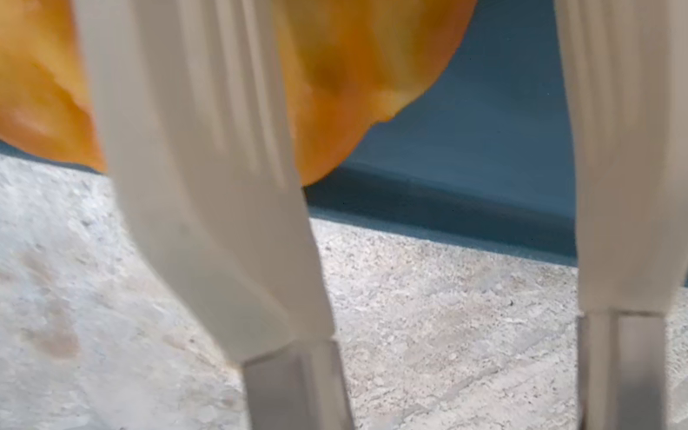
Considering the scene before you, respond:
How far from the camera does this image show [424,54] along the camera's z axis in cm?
11.5

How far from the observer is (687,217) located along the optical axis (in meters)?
0.06

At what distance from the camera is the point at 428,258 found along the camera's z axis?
6.49 inches

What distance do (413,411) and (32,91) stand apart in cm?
13.0

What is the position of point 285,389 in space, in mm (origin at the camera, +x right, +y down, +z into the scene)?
(-6, 18, 69)

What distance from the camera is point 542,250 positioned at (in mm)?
147

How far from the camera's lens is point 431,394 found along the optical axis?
0.608 feet

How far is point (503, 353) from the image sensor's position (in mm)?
180

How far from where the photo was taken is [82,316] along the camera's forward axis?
168 mm

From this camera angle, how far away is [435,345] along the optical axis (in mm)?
178

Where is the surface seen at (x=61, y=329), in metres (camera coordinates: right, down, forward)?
(-0.068, 0.027, 0.170)

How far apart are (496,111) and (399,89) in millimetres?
35

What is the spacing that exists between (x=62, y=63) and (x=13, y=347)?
0.09 meters

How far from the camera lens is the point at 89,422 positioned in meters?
0.18

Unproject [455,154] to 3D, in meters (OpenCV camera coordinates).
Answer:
(0.029, -0.014, 0.147)
